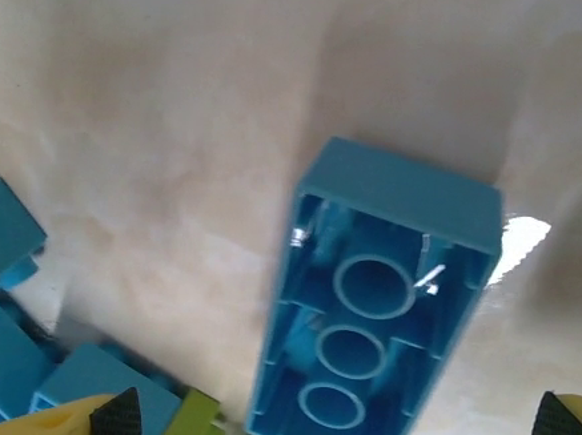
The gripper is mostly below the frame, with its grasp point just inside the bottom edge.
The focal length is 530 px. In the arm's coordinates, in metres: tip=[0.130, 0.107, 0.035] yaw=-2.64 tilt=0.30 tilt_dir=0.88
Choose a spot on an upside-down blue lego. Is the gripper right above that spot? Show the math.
Upside-down blue lego: at (370, 323)
Going straight down, the gripper lands at: (347, 383)
Offset right in the image ≈ 0.004 m
Offset up in the image ≈ 0.013 m
Image right, in the arm's axes = (cos(yaw), sin(yaw)) = (cos(-2.64), sin(-2.64)) = (-0.877, -0.481)
Image up, in the arm's axes = (-sin(yaw), cos(yaw)) = (0.481, -0.877)
Move = offset right · image right + offset up · image up = 0.004 · (-0.877, -0.481) + 0.013 · (0.481, -0.877) = (0.003, -0.013) m
New position = tip + move = (0.130, 0.107) + (0.003, -0.013) = (0.133, 0.094) m
Distance to move = √(0.003² + (-0.013)²) = 0.013 m
Lined up (within 0.02 m)? 0.013 < 0.02, so yes
